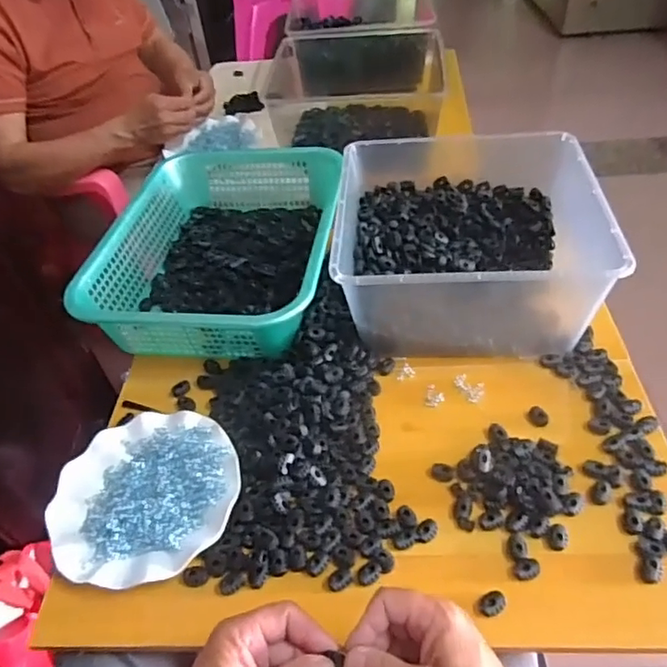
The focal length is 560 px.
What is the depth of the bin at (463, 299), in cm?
70.2
